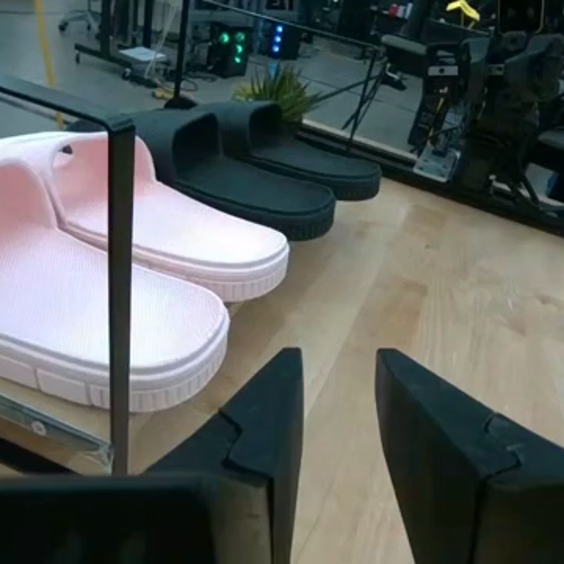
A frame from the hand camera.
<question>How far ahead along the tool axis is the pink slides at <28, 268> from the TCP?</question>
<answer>Along where the gripper points, the separation between its tips and the pink slides at <28, 268> is 0.144 m.</answer>
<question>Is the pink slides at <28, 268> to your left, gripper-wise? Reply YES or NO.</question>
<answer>YES</answer>
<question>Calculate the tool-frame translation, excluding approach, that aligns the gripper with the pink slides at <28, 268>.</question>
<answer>The in-plane displacement from the gripper axis to the pink slides at <28, 268> amounts to 0.146 m left and 0.022 m down.</answer>
